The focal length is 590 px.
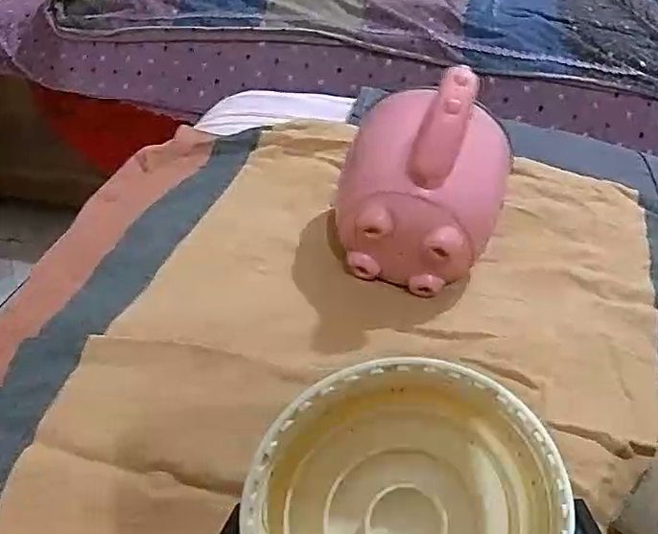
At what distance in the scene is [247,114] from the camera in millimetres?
413

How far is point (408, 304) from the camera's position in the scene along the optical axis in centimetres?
25.1

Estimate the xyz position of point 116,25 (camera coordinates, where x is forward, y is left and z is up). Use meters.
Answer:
(0.923, 0.372, 0.426)

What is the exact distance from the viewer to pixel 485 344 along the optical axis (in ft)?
0.76

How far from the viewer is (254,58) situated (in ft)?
2.87

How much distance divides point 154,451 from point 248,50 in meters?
0.80

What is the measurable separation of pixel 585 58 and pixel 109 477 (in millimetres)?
830

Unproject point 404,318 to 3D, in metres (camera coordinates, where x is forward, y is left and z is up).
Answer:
(0.242, -0.031, -0.021)

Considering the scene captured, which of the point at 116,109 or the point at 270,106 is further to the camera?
the point at 116,109

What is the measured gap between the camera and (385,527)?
4.10 inches

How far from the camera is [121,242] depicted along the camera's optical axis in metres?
0.28

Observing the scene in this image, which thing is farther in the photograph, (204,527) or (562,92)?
(562,92)

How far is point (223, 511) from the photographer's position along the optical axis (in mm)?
165

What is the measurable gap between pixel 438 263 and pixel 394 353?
0.04 m

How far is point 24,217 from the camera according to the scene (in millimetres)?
1247

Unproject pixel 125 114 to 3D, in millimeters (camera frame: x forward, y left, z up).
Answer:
(998, 366, 280)

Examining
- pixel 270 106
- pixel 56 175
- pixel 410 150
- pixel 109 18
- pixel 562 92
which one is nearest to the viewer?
pixel 410 150

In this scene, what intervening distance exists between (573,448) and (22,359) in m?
0.21

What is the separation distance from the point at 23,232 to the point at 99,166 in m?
0.29

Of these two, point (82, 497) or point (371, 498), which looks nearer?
point (371, 498)

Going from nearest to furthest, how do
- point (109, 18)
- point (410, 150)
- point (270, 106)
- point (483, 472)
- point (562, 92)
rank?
point (483, 472) → point (410, 150) → point (270, 106) → point (562, 92) → point (109, 18)

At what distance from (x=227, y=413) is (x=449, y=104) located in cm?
13.7

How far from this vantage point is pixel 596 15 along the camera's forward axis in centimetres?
93.0
